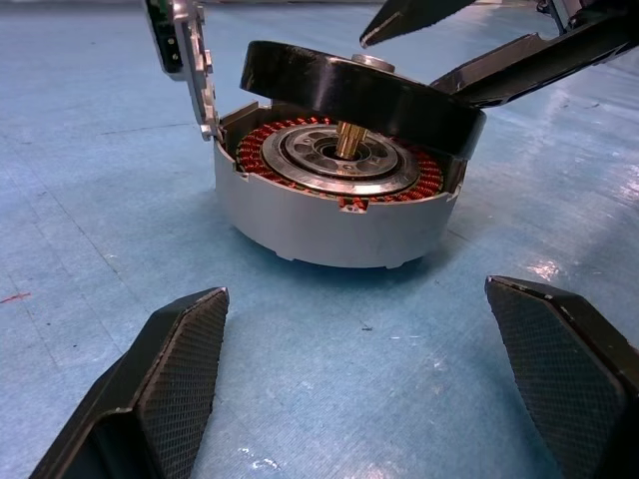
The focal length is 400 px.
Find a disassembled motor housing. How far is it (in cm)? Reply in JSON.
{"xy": [340, 174], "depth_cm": 12.3}
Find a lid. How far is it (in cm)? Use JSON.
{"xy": [176, 20], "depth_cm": 8.9}
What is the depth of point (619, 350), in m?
0.065
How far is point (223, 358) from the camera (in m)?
0.105
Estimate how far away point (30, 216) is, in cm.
13.9
